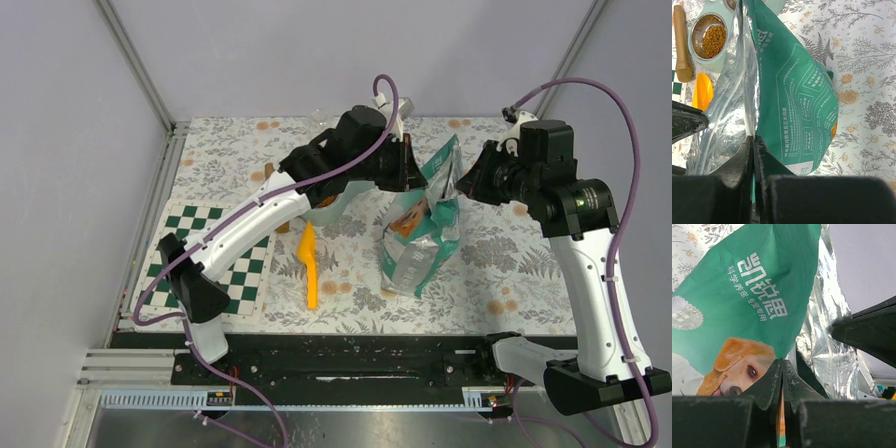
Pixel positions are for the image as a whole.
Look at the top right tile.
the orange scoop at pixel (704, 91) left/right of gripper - left
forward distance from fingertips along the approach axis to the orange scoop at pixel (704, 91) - 0.314 m
